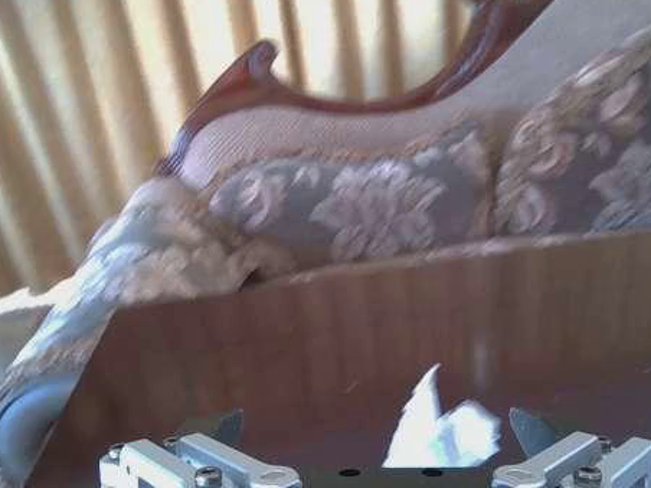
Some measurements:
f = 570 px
<question>pixel (424, 277) further than 2 ft from cam
Return a boolean.</question>
<answer>False</answer>
<question>Of the two, pixel (512, 396) and pixel (295, 222), which one is farther back?</question>
<answer>Pixel (295, 222).</answer>
<question>What's the distance to pixel (630, 85) from the camera position?</question>
<answer>4.2 ft.</answer>
<question>dist pixel (208, 77) to pixel (630, 85)?</question>
<answer>4.3 ft.</answer>
<question>Okay, how far behind pixel (190, 239) does pixel (208, 77) sit?</question>
<answer>2.6 ft.</answer>
<question>Depth estimate for pixel (261, 164), please.</question>
<answer>4.3 ft.</answer>
<question>Pixel (424, 277) is how far from pixel (295, 222)?</question>
<answer>3.0 ft.</answer>
